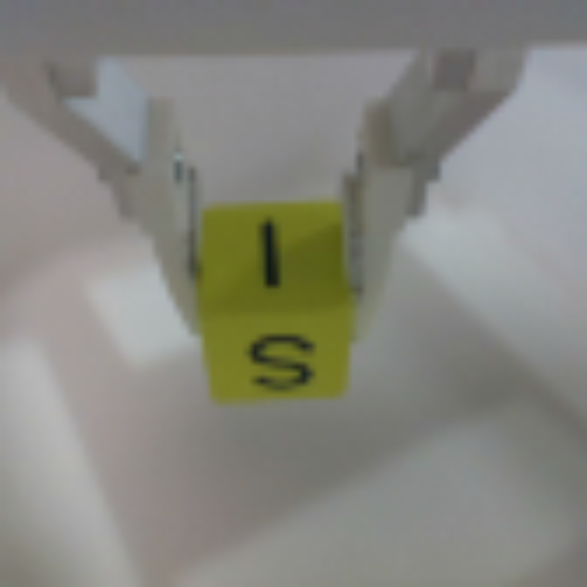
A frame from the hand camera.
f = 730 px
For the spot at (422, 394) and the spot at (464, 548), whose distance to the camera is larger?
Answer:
The spot at (422, 394).
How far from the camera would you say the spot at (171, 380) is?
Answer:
10 in.
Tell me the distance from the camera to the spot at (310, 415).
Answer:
10 in.
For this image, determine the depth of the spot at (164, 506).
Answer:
9 in.
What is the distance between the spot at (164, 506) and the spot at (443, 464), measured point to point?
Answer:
4 in.
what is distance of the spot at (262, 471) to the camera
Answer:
9 in.
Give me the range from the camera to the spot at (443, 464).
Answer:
10 in.
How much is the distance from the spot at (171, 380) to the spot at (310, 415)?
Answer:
2 in.
